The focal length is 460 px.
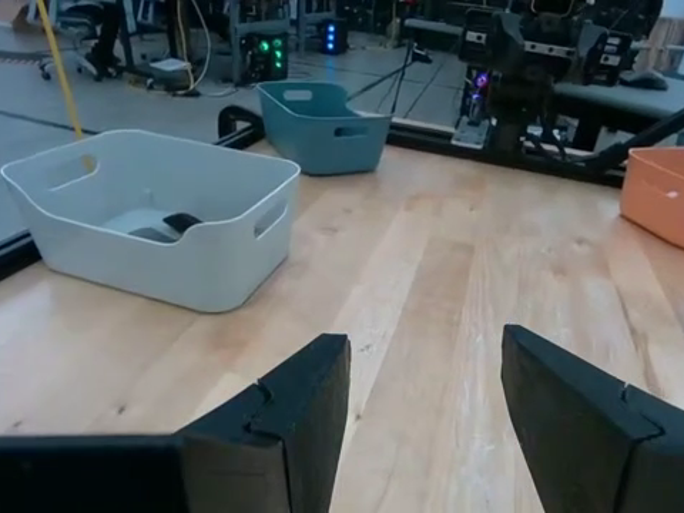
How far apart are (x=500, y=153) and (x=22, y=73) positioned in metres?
4.910

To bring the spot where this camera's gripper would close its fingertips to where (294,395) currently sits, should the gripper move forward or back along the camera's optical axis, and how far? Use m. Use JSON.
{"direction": "back", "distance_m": 0.037}

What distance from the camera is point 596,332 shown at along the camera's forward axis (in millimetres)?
358

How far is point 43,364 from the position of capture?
0.304m

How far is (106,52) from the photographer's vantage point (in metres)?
4.110

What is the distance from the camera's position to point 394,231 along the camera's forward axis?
0.486 m

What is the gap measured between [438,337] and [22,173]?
0.342 meters

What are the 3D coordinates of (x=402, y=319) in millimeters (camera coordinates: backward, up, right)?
(-360, -50, 48)

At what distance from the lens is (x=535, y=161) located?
679mm

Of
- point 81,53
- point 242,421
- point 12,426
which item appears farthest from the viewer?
point 81,53

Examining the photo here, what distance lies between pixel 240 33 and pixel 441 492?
185.27 inches

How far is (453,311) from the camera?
0.373 m

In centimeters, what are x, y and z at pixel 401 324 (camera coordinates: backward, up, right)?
(-35.7, -5.3, 4.7)

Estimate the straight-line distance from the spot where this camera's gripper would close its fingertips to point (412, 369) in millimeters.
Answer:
216

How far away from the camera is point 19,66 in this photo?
4.511 meters

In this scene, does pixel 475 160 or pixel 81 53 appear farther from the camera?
pixel 81 53

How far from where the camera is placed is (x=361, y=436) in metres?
0.265

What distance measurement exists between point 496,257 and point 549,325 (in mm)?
107

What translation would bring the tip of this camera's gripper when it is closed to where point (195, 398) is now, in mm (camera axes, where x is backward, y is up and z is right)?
(-177, -65, -107)

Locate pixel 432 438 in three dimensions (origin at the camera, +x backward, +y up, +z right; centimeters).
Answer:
(-26.6, -10.7, 5.3)

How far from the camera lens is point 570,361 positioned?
3.19 inches

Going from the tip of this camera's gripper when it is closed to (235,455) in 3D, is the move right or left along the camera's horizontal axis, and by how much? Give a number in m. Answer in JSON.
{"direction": "left", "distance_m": 0.030}

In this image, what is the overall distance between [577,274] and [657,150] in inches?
10.56

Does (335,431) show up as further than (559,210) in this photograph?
No

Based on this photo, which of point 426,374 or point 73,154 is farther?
point 73,154

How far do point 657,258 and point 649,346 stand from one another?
0.576ft

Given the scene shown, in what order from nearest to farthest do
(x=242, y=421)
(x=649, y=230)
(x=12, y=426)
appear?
(x=242, y=421), (x=12, y=426), (x=649, y=230)
